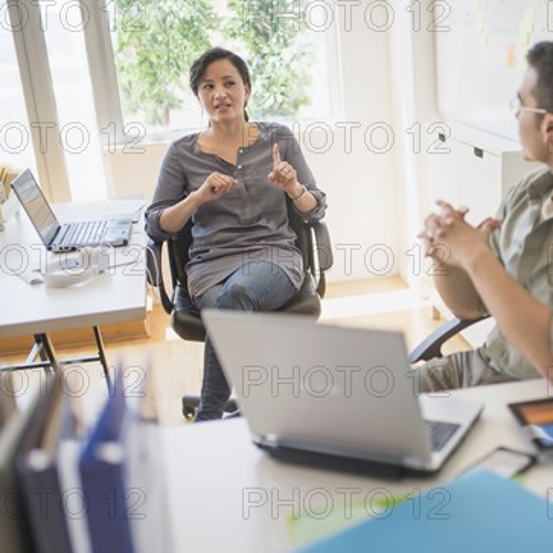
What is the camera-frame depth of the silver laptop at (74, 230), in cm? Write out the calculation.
Edges: (10, 185), (128, 243)
True size across the view ~ 42.6 cm
Size in the image = sqrt((128 - 10)**2 + (243 - 185)**2) = 131 px
Focal length ~ 820 px
Depth = focal length * true size / size in the image = 820 * 42.6 / 131 = 266.7 cm
